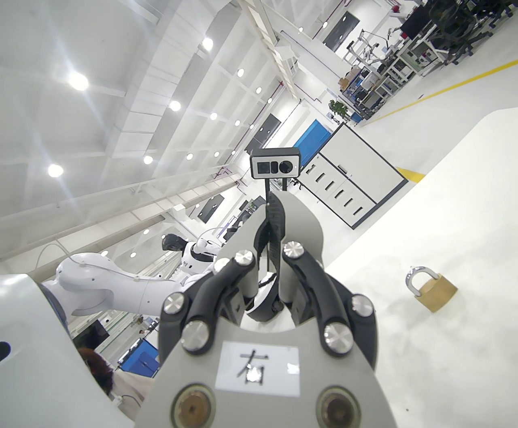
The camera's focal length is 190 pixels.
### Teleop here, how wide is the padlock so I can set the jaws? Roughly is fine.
43 mm

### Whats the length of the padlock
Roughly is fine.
61 mm

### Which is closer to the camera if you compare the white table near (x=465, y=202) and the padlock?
the padlock

